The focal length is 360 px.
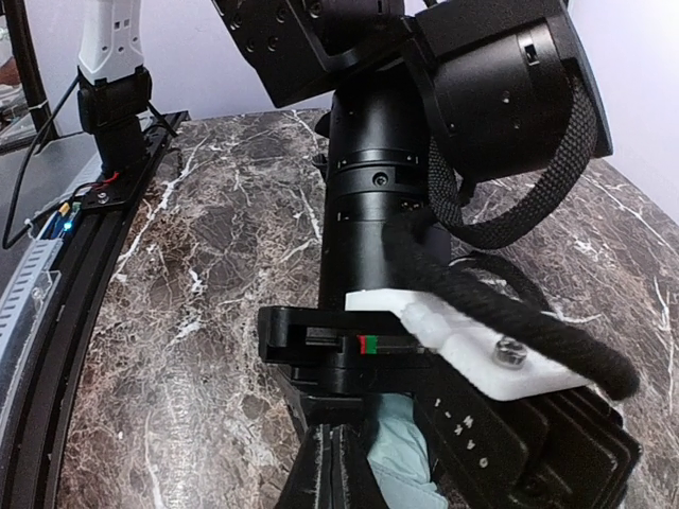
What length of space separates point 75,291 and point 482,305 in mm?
321

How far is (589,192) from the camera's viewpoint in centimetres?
40.2

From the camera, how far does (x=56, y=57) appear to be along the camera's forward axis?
1.488ft

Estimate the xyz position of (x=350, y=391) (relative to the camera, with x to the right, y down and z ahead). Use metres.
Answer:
(0.007, 0.044, 0.112)

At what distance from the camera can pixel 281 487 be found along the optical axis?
16.6 cm

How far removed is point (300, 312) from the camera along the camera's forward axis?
0.362 ft

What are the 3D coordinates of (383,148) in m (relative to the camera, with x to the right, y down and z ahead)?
(0.021, -0.041, 0.135)

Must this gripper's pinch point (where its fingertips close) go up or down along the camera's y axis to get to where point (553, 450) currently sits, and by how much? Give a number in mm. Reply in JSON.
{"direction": "up", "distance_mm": 17}

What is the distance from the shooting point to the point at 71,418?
182 millimetres

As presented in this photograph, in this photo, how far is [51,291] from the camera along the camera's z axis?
260 millimetres

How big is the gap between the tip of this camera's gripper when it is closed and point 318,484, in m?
0.029

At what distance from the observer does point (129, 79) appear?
1.084ft

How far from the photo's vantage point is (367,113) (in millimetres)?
138

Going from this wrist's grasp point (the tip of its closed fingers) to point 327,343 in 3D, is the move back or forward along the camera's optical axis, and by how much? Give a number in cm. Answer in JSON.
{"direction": "forward", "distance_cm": 2.0}

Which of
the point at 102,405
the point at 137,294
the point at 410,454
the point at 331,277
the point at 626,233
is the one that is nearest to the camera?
the point at 410,454

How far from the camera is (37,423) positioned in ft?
0.569

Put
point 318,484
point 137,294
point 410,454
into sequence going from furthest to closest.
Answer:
point 137,294
point 410,454
point 318,484

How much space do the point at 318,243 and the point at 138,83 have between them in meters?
0.281

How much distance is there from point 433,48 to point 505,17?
0.028 meters

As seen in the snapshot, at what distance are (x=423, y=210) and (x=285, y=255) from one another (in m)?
0.188

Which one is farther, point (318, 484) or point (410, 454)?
point (410, 454)

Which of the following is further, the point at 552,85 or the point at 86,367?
the point at 86,367

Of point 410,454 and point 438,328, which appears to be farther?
point 410,454

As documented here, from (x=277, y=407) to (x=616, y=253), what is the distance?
36.8cm

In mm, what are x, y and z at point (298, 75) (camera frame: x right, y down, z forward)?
(-12, -68, 127)

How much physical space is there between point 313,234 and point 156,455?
0.219m

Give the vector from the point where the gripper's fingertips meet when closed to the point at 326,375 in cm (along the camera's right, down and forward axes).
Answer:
(-0.1, -1.3, 2.1)
